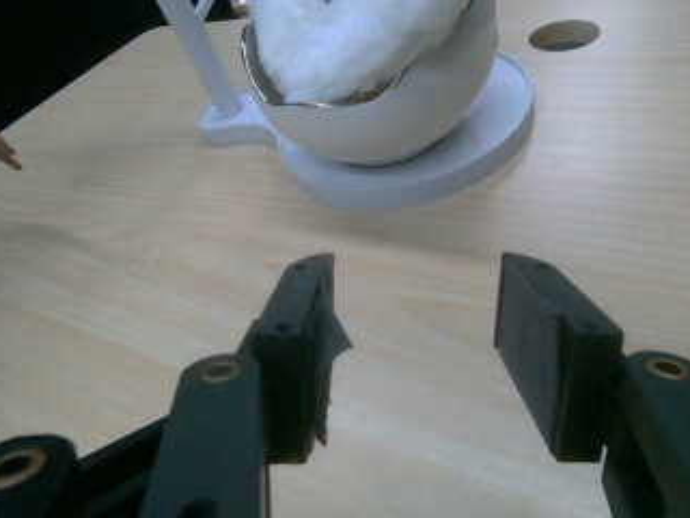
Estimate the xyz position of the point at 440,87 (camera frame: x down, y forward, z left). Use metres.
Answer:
(-0.078, 0.210, -0.044)

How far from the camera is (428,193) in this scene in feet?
0.833

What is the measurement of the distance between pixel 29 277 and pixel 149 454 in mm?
320

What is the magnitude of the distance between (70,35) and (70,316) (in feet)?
1.870

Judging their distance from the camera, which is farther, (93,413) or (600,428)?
(93,413)

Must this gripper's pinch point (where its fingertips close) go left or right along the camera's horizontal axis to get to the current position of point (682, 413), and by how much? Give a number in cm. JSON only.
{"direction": "right", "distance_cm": 2.7}

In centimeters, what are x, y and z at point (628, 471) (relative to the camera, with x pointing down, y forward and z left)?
(3.2, 6.7, -4.2)

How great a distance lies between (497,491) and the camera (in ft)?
0.504

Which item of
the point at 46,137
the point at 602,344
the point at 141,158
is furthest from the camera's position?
the point at 46,137

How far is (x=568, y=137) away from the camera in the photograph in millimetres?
258

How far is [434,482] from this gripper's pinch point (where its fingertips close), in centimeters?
8.9

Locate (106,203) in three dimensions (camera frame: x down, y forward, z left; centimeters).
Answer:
(-4.1, 36.3, 17.8)

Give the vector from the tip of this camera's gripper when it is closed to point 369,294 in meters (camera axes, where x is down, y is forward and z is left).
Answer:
(0.011, 0.115, 0.004)

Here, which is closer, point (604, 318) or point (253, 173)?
point (604, 318)

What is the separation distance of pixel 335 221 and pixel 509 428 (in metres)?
0.148

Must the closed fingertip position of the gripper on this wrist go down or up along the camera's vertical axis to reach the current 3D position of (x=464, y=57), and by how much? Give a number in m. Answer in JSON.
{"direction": "up", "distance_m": 0.096}

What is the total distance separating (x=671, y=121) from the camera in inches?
9.45

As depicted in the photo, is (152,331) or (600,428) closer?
(600,428)

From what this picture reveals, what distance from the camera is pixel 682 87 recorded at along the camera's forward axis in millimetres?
256

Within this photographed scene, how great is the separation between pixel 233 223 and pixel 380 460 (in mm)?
179

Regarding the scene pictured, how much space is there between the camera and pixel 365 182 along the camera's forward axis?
265 mm

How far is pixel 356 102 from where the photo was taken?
210 millimetres

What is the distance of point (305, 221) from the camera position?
0.279 metres

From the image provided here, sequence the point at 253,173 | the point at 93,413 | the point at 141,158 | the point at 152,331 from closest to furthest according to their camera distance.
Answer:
the point at 93,413 < the point at 152,331 < the point at 253,173 < the point at 141,158

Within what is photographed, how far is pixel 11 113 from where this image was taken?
638mm

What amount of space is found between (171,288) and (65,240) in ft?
0.414

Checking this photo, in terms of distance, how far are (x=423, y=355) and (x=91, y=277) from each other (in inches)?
8.83
